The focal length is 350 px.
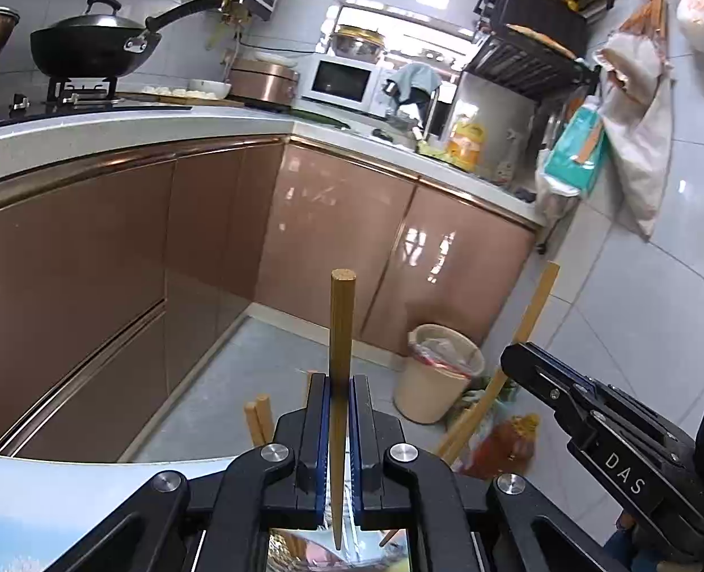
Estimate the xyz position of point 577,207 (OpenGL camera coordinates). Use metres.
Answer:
(0.643, 0.224, -0.828)

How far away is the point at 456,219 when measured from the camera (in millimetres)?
1075

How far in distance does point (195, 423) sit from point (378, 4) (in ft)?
6.244

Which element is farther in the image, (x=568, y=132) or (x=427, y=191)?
(x=427, y=191)

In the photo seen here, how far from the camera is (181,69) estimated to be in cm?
106.1

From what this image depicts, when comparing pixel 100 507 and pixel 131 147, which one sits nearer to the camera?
pixel 100 507

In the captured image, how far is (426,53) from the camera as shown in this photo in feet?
4.714

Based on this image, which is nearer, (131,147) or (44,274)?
(44,274)

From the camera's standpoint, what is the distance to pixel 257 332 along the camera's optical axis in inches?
52.01

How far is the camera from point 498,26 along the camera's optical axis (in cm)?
76.9

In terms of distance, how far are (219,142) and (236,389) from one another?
752mm

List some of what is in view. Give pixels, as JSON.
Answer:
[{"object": "table", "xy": [8, 517]}]

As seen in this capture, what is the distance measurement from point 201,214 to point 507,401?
1058 millimetres

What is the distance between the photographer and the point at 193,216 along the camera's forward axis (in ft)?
2.213

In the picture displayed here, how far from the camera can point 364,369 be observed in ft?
4.337

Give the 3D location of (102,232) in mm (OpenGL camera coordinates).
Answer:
(-366, 81, -414)

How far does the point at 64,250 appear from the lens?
344mm

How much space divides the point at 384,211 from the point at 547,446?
87.7cm
